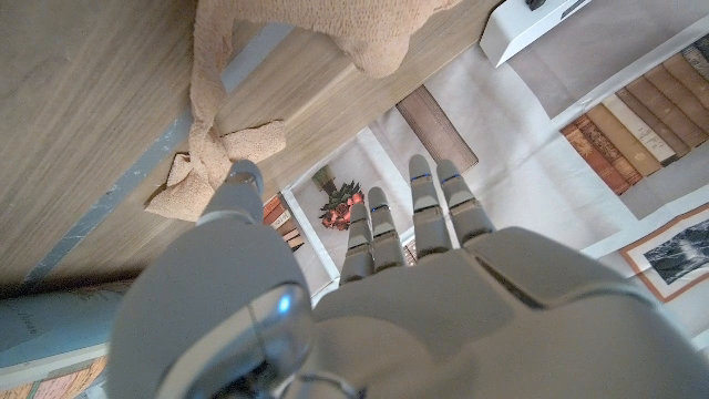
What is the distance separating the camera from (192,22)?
137mm

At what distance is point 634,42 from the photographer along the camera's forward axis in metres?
0.32

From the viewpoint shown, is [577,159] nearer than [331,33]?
No

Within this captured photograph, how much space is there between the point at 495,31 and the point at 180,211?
0.42 meters

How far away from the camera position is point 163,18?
12.8cm

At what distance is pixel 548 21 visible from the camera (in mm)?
307

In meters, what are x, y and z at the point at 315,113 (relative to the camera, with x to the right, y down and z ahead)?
(-0.040, -0.100, 0.291)

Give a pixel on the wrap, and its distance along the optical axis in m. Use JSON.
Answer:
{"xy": [216, 150], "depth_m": 0.181}

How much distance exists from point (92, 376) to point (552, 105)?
0.70 meters

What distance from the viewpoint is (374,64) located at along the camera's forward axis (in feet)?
0.59

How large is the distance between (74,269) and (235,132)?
28.2cm

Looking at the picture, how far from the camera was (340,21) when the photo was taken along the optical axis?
0.433 feet

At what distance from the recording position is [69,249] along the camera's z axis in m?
0.26

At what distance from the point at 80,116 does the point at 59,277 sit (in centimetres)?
28.5

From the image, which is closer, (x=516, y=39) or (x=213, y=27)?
(x=213, y=27)

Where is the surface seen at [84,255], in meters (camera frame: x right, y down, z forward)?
(-0.312, 0.054, 0.292)

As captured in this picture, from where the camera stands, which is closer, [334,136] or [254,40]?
[254,40]

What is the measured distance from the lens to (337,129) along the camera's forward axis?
0.37 meters
